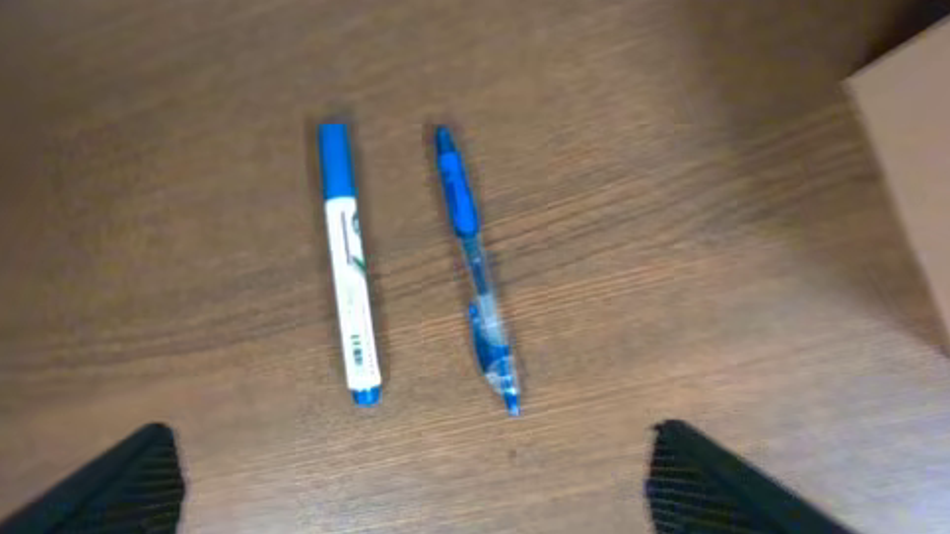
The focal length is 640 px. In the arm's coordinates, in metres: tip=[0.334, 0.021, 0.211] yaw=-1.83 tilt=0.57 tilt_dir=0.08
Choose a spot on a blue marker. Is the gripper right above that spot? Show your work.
Blue marker: pixel (349, 268)
Spot straight below the gripper: (515, 333)
Gap right in the image ≈ -0.079 m
Gap up in the image ≈ 0.031 m
Image right, in the arm's axes = (cos(yaw), sin(yaw)) = (cos(-1.83), sin(-1.83)) = (-0.256, -0.967)
Image up, in the arm's axes = (-sin(yaw), cos(yaw)) = (0.967, -0.256)
Move = gap right × image right + gap up × image up = -0.079 × (-0.256, -0.967) + 0.031 × (0.967, -0.256) = (0.050, 0.068) m
Target = tip + move = (0.334, 0.021) + (0.050, 0.068) = (0.384, 0.089) m
Length of the move = √(0.050² + 0.068²) = 0.084 m
Lined up (within 0.02 m)? 0.084 ≥ 0.02, so no
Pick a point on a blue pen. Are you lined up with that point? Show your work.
Blue pen: pixel (493, 353)
Spot straight below the gripper: (515, 333)
Gap right in the image ≈ -0.010 m
Gap up in the image ≈ -0.009 m
Image right, in the arm's axes = (cos(yaw), sin(yaw)) = (cos(-1.83), sin(-1.83)) = (-0.256, -0.967)
Image up, in the arm's axes = (-sin(yaw), cos(yaw)) = (0.967, -0.256)
Move = gap right × image right + gap up × image up = -0.010 × (-0.256, -0.967) + (-0.009) × (0.967, -0.256) = (-0.006, 0.012) m
Target = tip + move = (0.334, 0.021) + (-0.006, 0.012) = (0.328, 0.033) m
Length of the move = √((-0.006)² + 0.012²) = 0.013 m
Lined up (within 0.02 m)? 0.013 < 0.02, so yes
